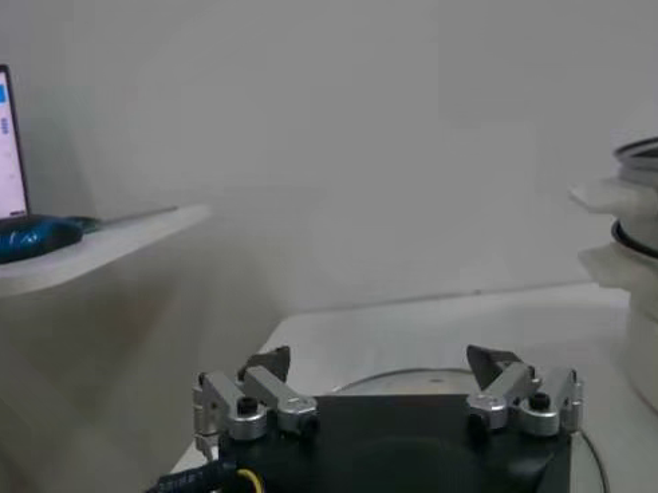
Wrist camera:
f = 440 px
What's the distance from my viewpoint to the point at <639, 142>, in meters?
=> 0.405 metres, roughly.
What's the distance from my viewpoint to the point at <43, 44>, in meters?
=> 0.738 metres, roughly.
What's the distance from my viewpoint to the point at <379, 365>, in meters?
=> 0.531 metres, roughly.
